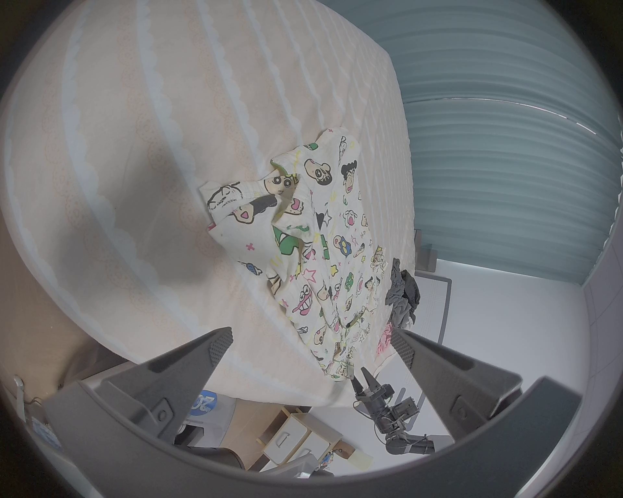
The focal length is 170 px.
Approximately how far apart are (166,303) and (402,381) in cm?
158.6

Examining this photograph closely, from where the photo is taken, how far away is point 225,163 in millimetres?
142

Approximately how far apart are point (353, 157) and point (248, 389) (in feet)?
1.385

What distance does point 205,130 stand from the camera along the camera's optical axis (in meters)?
0.119

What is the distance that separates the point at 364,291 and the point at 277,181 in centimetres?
43.1

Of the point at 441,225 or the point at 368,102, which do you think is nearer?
the point at 368,102

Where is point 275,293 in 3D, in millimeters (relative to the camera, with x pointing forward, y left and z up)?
(204, 45, -55)

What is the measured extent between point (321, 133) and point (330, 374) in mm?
566

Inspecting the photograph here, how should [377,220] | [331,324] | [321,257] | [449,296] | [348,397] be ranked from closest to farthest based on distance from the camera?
[321,257]
[331,324]
[377,220]
[348,397]
[449,296]

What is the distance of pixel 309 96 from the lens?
0.209 m

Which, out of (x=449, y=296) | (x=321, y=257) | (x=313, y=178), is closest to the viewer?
(x=313, y=178)

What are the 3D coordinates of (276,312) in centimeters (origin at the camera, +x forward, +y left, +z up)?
(22.4, 4.8, -8.8)

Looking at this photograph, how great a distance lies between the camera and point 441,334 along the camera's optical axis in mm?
1161

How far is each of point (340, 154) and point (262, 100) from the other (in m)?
0.135

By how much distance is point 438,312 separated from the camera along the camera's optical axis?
4.274ft

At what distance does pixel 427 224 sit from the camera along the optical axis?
5.163 feet

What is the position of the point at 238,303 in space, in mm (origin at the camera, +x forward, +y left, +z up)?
(175, 82, -61)

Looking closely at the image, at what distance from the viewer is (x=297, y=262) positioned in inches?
7.99

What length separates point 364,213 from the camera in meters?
0.417

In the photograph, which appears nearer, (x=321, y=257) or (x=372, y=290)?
(x=321, y=257)

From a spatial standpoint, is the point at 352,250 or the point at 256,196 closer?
the point at 256,196

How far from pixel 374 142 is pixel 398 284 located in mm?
750

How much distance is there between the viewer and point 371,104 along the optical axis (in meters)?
0.389
